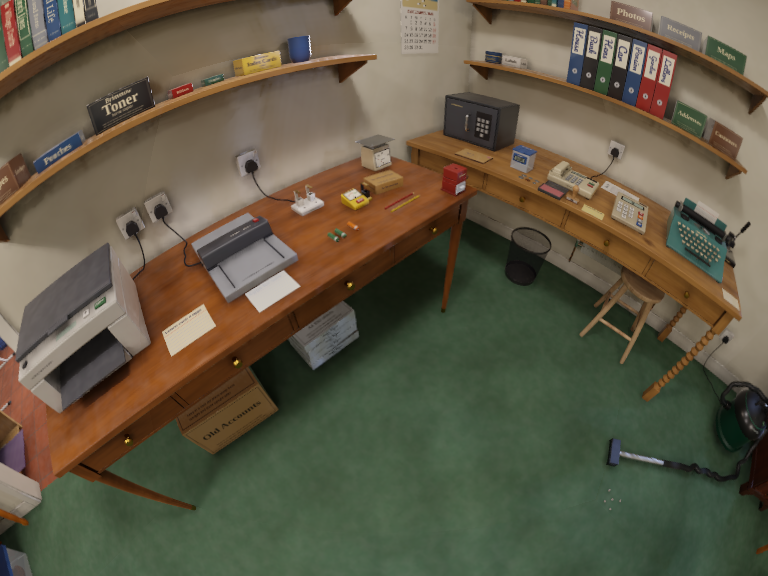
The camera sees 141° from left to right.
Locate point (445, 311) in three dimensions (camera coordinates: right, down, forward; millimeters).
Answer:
(344, 132, 1725)

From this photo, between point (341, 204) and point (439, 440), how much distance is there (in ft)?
3.420

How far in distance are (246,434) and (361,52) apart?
70.78 inches

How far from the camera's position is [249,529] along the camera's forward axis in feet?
3.035

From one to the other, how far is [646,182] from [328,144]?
5.522ft

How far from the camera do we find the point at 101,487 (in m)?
0.905

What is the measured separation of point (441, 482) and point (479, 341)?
75.4 cm

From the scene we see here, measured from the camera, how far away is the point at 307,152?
48.69 inches

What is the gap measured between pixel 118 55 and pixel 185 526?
5.832ft

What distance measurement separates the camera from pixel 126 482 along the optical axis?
2.038ft

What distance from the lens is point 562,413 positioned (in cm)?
124.8

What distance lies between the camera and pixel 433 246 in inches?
84.00

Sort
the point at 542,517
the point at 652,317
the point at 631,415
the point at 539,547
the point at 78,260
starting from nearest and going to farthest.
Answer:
1. the point at 78,260
2. the point at 539,547
3. the point at 542,517
4. the point at 631,415
5. the point at 652,317

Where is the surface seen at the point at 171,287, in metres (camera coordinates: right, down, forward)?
(-0.670, -0.002, 0.830)

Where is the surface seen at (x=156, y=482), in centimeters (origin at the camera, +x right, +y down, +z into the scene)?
(-108.2, 92.5, 100.3)

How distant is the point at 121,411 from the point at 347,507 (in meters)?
0.900

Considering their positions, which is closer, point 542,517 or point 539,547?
point 539,547

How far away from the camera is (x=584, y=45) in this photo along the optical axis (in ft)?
2.974

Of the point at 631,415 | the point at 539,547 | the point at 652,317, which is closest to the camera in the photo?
the point at 539,547

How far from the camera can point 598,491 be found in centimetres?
94.9

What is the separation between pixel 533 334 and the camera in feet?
5.199

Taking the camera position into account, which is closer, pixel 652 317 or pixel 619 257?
pixel 619 257

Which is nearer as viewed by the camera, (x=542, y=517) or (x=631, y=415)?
(x=542, y=517)
